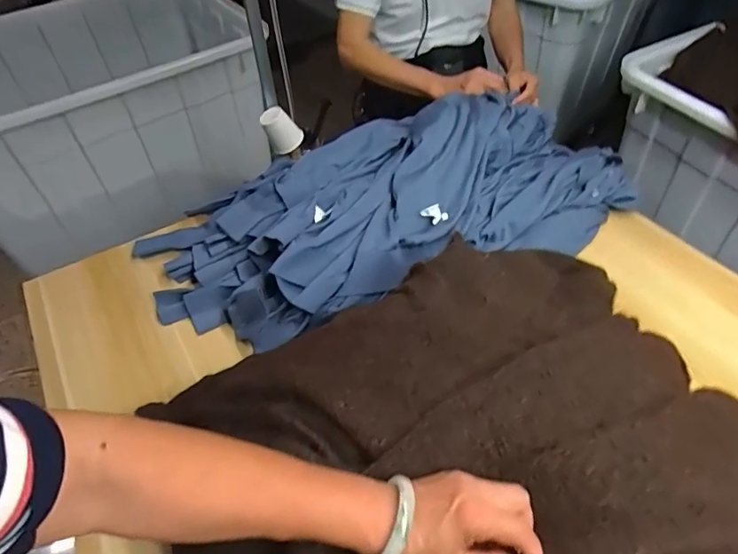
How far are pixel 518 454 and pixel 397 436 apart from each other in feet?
0.331

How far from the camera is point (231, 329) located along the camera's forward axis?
0.752 m

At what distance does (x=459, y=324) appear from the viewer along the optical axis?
0.497 meters

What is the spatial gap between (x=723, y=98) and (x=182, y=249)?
1145mm

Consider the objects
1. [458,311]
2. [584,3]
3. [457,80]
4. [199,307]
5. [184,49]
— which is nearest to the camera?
[458,311]

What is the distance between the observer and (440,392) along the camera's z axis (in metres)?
0.432

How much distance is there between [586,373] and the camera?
452 millimetres

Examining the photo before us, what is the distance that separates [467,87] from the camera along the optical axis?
1.058 metres

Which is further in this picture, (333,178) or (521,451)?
(333,178)

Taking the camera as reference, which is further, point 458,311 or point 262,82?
point 262,82

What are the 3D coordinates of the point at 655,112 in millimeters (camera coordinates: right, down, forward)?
(667, -382, 1159)

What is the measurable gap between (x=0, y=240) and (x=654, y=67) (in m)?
1.702

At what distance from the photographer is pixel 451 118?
2.872ft

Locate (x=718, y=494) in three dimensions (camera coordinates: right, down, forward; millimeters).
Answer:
(263, 163, 375)

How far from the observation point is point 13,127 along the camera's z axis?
3.568 ft

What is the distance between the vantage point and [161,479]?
0.328 m

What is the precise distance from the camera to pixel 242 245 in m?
0.818

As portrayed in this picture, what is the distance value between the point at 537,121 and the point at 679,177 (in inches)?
17.05

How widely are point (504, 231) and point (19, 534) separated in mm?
702

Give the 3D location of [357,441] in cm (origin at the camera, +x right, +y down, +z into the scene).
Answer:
(-0.9, 14.0, 42.5)

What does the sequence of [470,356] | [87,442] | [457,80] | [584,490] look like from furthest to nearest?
[457,80], [470,356], [584,490], [87,442]

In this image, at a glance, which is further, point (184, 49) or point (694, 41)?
point (184, 49)

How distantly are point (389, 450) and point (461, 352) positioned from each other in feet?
0.372
